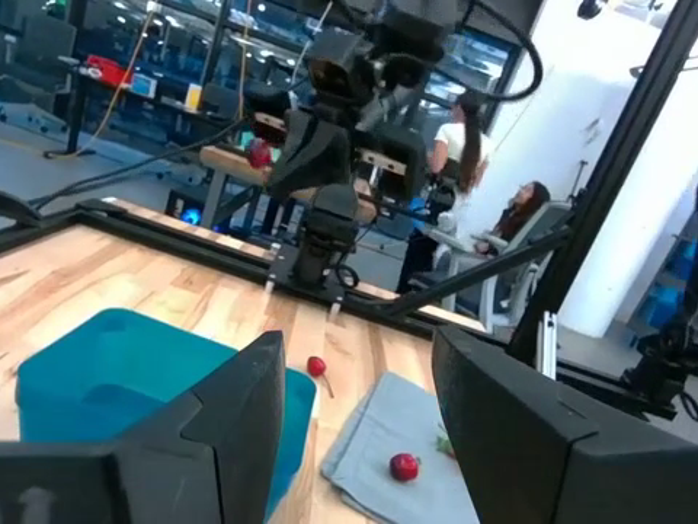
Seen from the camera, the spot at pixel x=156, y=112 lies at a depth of 3.78m.
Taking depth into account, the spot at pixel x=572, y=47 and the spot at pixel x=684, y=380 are 4.21m apart.
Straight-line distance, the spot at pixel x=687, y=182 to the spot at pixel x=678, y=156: 0.23m.
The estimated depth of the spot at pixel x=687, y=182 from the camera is 4.01m.
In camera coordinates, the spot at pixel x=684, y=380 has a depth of 0.80m.
